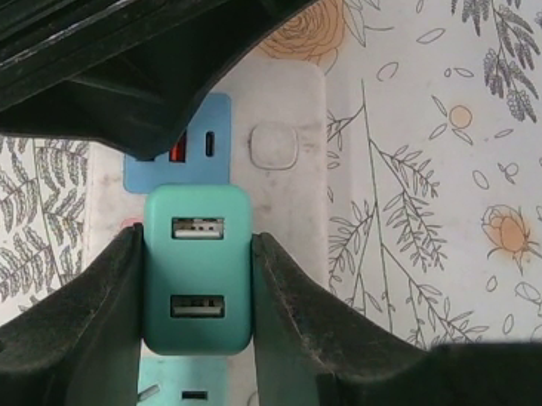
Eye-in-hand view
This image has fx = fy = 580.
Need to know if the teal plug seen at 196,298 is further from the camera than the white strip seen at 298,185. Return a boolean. false
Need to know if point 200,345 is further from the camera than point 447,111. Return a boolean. false
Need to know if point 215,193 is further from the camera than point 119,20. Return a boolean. true
